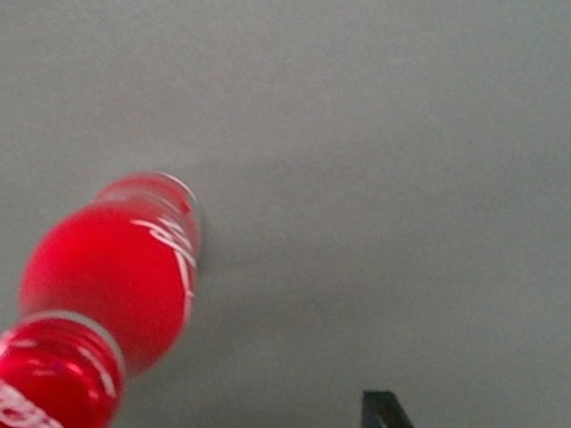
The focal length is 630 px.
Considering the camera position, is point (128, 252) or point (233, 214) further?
point (233, 214)

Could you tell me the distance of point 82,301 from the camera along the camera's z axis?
13.5 centimetres

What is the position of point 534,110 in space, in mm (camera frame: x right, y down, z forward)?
(112, -48, 299)

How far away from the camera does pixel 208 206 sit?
0.957 feet

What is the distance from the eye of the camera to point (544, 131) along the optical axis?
30.1 cm

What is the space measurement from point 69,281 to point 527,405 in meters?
0.26

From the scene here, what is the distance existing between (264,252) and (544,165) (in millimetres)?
135

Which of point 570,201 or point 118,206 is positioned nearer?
point 118,206

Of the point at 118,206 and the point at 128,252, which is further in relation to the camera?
the point at 118,206

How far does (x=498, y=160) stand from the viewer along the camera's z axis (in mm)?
302

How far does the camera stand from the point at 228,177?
290 millimetres

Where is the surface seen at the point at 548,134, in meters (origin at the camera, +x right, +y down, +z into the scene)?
(0.119, -0.037, 0.302)

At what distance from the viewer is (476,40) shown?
29.2cm

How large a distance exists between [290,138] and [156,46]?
74 millimetres

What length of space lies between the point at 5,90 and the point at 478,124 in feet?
0.71

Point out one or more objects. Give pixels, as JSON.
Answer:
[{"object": "bottle", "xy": [100, 309]}]

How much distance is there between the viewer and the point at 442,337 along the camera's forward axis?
1.031ft

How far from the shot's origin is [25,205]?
0.926 feet
